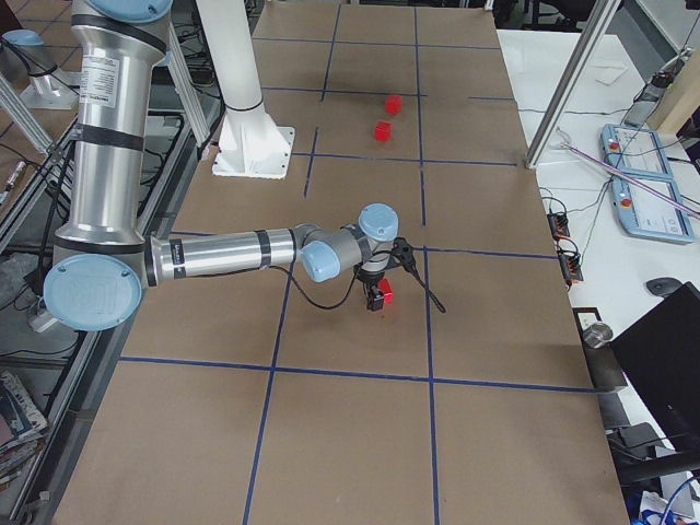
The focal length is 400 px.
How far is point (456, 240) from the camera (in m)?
1.26
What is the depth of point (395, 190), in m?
1.39
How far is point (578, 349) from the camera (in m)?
1.06
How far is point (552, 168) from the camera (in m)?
1.59
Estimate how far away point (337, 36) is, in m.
1.98
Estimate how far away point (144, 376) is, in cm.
101.5
